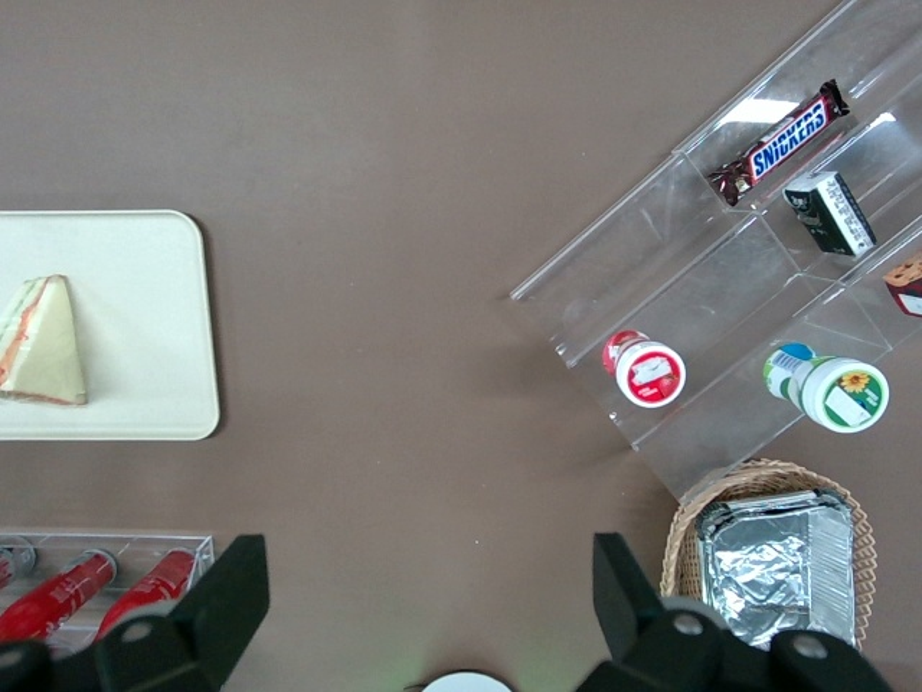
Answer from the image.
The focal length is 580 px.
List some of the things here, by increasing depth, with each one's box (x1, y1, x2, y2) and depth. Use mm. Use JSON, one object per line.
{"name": "white red container", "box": [602, 330, 687, 408], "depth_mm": 427}
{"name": "clear plastic bin", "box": [513, 159, 739, 366], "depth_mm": 578}
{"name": "wicker basket", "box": [661, 458, 876, 647], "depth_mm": 579}
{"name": "clear plastic organizer tray", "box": [511, 0, 922, 497], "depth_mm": 592}
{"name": "white tray", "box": [0, 210, 219, 440], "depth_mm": 607}

